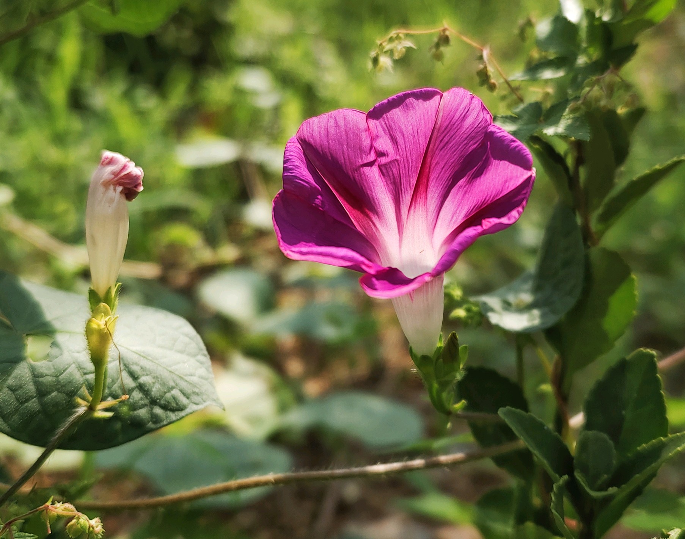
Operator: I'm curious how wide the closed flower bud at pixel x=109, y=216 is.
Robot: about 0.8 centimetres
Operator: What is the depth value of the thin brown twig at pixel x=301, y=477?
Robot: about 18.3 centimetres
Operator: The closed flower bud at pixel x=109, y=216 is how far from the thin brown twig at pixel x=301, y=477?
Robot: about 6.4 centimetres
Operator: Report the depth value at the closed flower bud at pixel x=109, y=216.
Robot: about 17.6 centimetres
